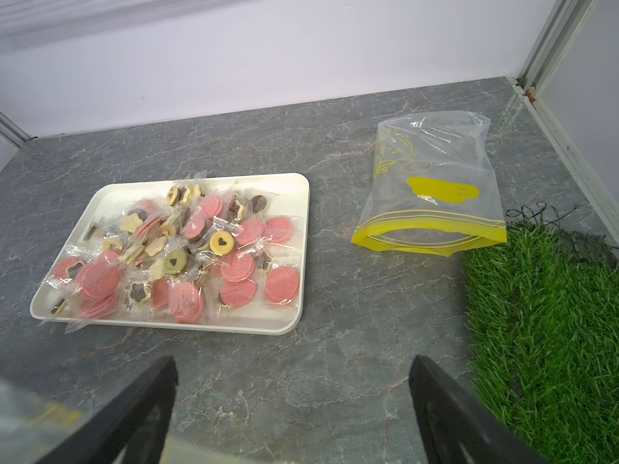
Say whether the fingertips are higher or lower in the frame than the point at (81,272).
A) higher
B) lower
B
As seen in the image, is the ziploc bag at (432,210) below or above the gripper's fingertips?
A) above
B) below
A
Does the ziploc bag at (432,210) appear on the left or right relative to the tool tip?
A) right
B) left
A
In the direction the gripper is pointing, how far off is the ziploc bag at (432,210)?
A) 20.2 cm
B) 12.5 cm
A
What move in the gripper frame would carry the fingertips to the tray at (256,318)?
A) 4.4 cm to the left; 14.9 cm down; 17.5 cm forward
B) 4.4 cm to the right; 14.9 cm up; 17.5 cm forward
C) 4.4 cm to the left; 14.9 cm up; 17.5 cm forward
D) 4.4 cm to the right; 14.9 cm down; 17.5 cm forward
A
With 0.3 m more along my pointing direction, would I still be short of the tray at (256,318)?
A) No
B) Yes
A
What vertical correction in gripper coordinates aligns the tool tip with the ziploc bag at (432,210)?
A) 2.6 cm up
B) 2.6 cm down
B
